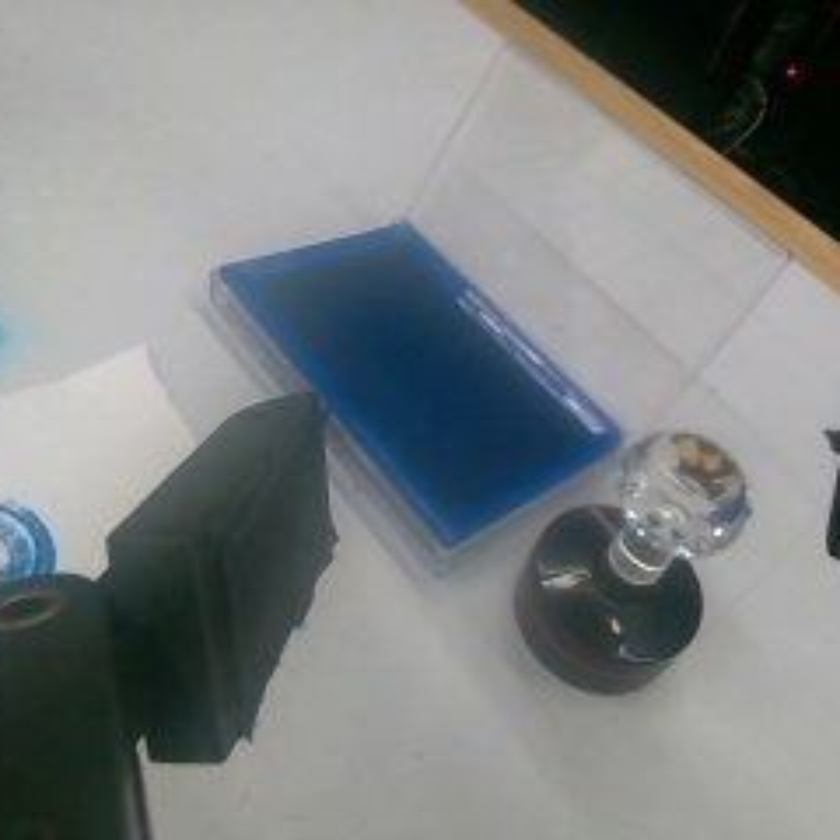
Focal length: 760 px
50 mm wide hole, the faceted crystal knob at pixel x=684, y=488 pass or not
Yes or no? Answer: Yes
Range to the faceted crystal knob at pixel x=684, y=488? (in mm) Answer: 182 mm
